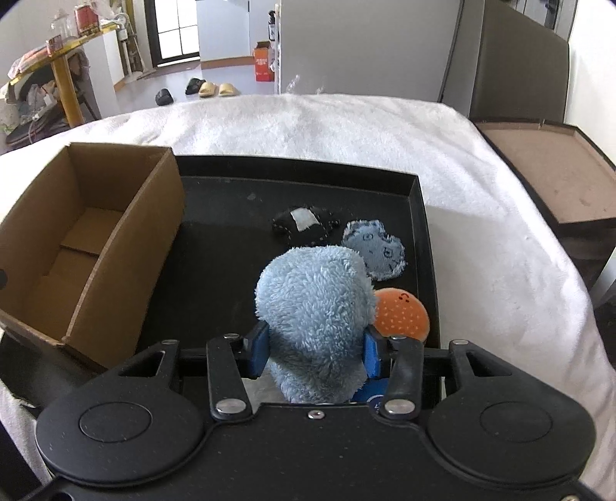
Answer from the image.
Looking at the fluffy light-blue plush toy at (x=316, y=305) and the orange burger toy at (x=402, y=316), the one further back is the orange burger toy.
From the camera's viewpoint, the closer of the brown-topped dark side table at (x=551, y=170) and the black stitched pouch at (x=304, y=226) is the black stitched pouch.
The depth of the surface at (x=166, y=133) is 421mm.
The camera's distance to the blue denim cushion at (x=379, y=251) comes out to 237mm.
